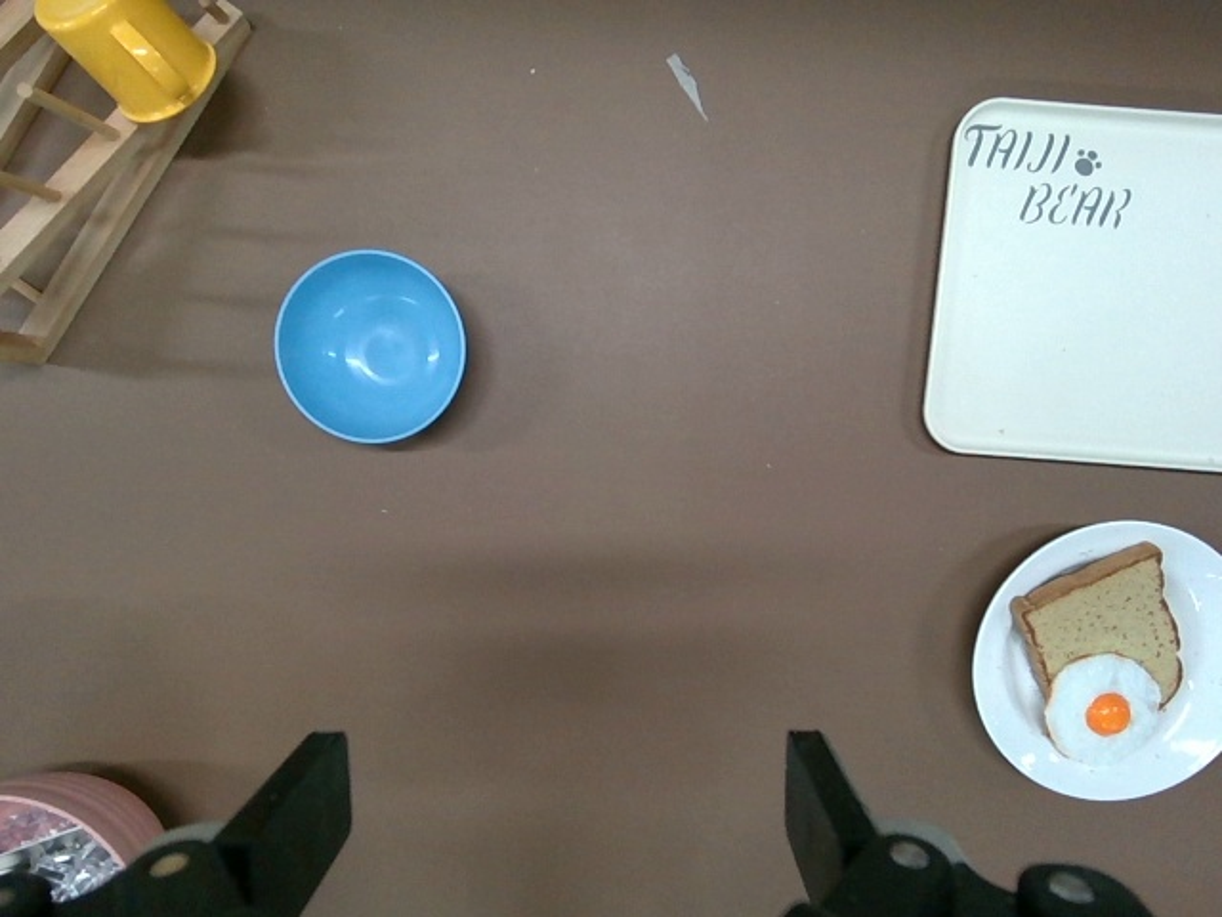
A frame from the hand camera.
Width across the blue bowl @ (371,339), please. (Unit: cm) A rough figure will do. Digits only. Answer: 13
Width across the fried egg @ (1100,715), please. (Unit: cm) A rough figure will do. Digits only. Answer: 9
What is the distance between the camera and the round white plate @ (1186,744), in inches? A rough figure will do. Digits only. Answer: 22
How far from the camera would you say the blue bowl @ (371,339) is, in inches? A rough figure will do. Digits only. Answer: 22
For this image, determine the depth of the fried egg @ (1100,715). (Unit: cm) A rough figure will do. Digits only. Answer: 56
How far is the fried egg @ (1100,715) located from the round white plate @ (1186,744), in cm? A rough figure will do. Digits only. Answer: 8
